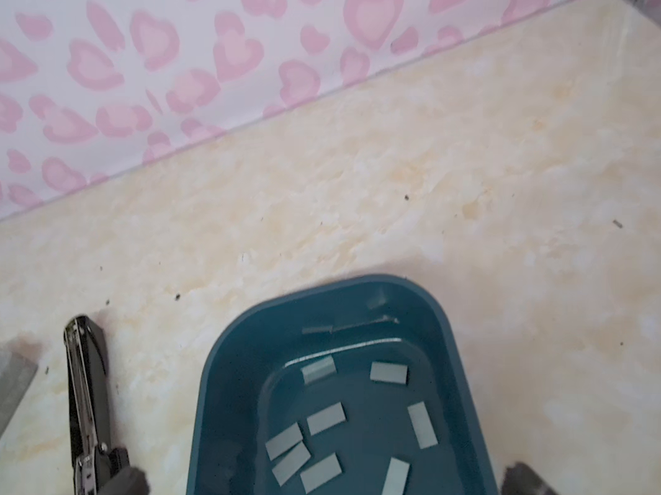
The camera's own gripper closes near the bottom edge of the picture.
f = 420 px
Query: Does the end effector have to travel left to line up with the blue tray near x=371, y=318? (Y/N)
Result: N
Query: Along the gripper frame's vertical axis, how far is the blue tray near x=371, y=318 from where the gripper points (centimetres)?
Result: 8.9 centimetres down
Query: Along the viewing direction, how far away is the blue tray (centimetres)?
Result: About 30.0 centimetres
